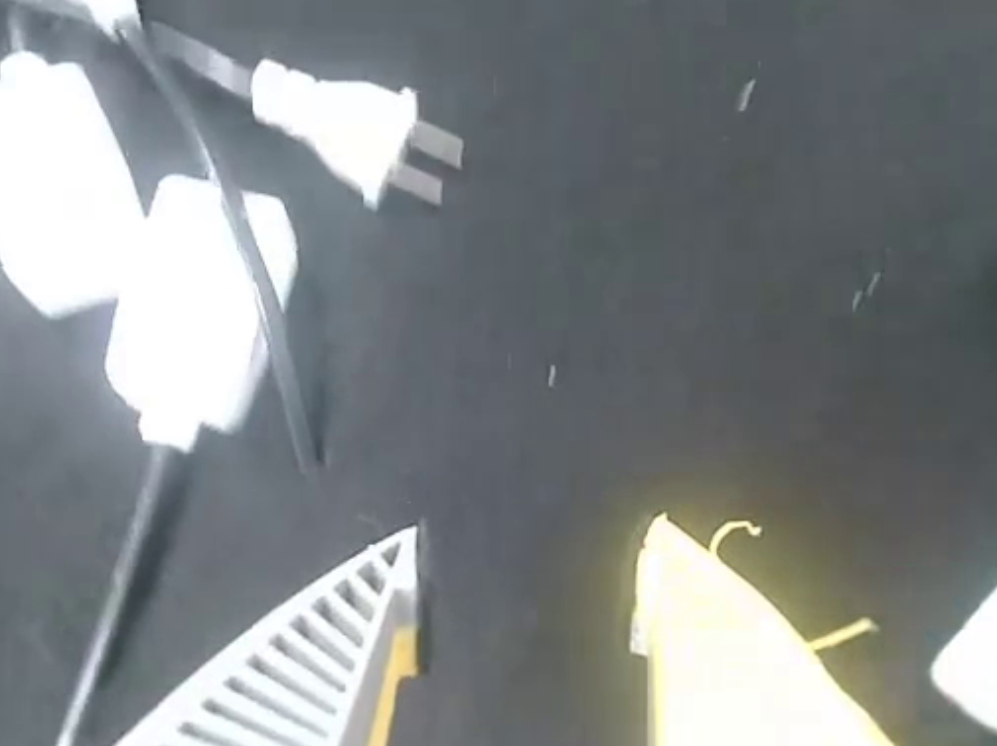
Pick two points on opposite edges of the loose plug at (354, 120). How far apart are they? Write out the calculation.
Real size ≈ 5.0 cm
Endpoints: (290, 69), (441, 189)
Size in pixels = √((441 - 290)² + (189 - 69)²) = 193 px
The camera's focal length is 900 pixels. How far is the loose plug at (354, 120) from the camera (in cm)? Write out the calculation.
Depth = focal length × real size / size in pixels = 900 × 5.0 / 193 = 23.3 cm
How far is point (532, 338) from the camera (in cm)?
22.2
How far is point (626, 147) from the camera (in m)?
0.240
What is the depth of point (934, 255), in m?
0.240
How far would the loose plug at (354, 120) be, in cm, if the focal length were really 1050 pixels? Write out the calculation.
Depth = focal length × real size / size in pixels = 1050 × 5.0 / 193 = 27.2 cm
